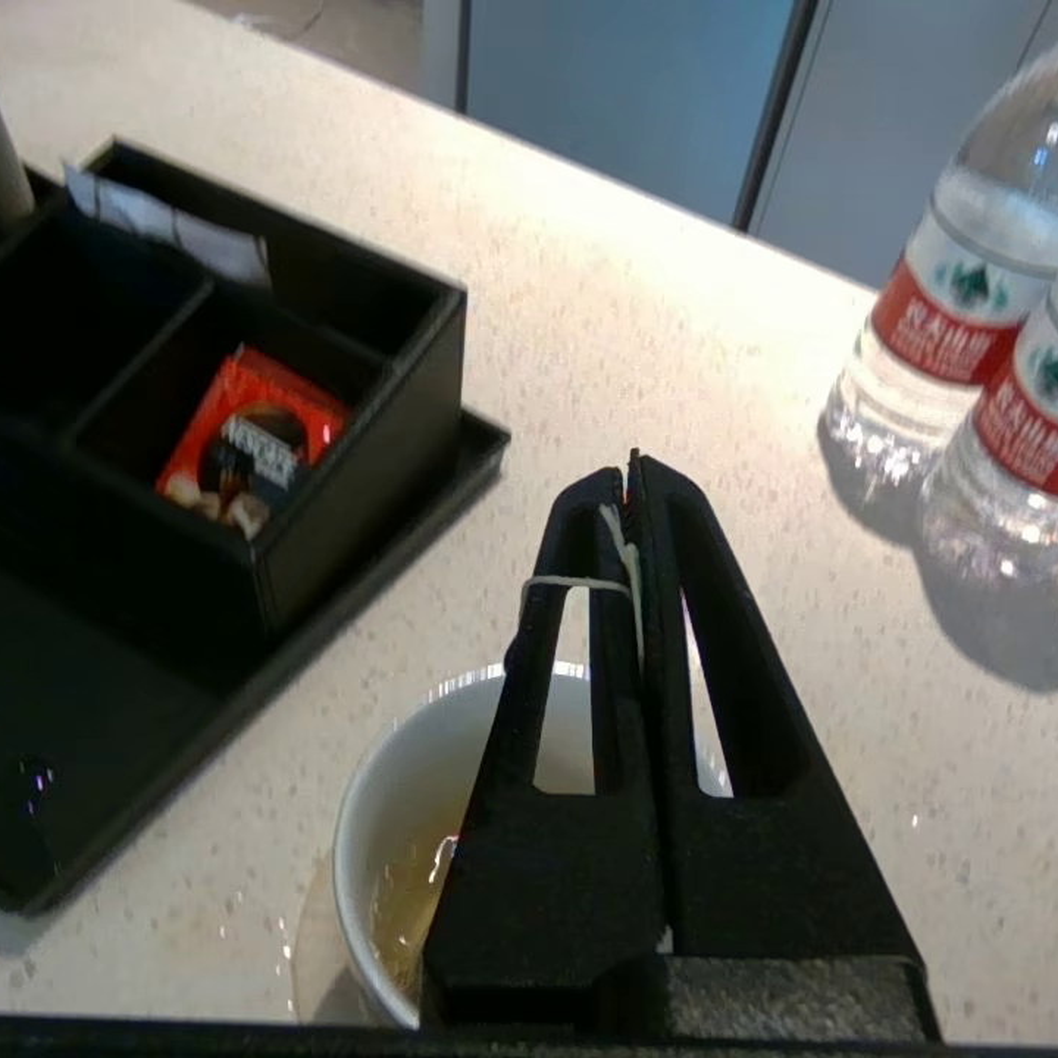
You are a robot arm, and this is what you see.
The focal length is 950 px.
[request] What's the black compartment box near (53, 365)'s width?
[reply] 18.1 cm
